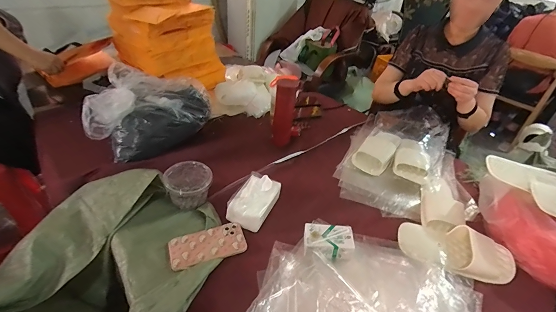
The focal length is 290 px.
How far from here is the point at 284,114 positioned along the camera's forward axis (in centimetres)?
91.5

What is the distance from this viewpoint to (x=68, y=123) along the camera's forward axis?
3.408ft

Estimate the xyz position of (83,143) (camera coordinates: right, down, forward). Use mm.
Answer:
(-758, -48, 1122)

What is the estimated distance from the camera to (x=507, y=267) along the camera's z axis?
64.7cm

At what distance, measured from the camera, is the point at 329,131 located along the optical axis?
3.337 ft

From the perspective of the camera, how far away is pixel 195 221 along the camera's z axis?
2.220 ft

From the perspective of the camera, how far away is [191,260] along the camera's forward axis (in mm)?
598

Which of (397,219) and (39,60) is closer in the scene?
(397,219)

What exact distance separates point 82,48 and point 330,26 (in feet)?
4.807

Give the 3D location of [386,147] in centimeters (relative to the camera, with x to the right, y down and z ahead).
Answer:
(34.7, -2.9, 92.0)

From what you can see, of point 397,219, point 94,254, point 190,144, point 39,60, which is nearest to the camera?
point 94,254

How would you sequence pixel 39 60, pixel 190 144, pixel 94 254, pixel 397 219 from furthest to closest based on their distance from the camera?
pixel 39 60 > pixel 190 144 > pixel 397 219 > pixel 94 254

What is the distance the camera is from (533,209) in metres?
0.635

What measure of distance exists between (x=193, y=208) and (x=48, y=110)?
71.4cm

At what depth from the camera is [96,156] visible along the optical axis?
3.899 ft

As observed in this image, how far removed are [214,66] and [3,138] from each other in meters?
0.828

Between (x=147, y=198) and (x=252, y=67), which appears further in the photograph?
(x=252, y=67)

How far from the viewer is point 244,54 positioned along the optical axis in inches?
84.01

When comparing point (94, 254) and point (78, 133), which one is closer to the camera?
point (94, 254)

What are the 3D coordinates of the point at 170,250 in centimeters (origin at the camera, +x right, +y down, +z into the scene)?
(-22.7, 20.0, 60.7)

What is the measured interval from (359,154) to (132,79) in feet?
2.308

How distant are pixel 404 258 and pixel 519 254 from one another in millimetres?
299

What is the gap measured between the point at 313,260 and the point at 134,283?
36.0cm
